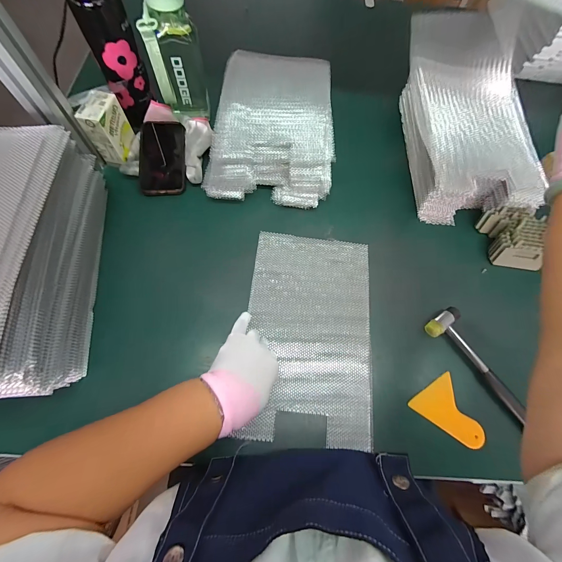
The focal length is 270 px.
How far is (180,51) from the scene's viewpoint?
1.534 ft

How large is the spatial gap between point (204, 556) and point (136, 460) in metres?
0.111

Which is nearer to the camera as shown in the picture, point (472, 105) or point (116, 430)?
point (116, 430)

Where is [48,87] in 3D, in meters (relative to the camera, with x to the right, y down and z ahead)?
(-0.337, -0.279, 0.396)

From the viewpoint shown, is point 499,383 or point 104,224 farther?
point 104,224

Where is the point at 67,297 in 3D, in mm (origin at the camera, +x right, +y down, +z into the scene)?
(-296, 23, 380)

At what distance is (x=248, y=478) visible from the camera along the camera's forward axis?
0.252m

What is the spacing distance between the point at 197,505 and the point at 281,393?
0.191 m

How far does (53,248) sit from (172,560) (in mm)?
372

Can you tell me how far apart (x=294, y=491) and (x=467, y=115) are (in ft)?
2.174

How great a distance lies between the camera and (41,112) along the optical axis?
406 millimetres

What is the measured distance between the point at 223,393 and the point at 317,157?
1.290 feet

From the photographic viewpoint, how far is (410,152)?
0.574m

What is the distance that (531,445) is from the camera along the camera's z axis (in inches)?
9.01

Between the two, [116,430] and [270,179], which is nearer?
[116,430]

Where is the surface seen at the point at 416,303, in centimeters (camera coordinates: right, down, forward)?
(24.8, 4.1, 50.0)

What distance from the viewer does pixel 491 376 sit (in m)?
0.418

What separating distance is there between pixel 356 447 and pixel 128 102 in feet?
2.346

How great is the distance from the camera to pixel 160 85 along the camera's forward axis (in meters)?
0.495

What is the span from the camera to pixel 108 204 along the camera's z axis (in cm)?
50.7

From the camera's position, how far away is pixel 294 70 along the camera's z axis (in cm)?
54.2

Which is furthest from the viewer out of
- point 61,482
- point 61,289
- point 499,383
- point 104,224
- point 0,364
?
point 104,224

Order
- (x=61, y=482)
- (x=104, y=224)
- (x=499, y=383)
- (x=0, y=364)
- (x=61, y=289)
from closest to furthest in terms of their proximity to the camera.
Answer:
(x=61, y=482) → (x=0, y=364) → (x=61, y=289) → (x=499, y=383) → (x=104, y=224)
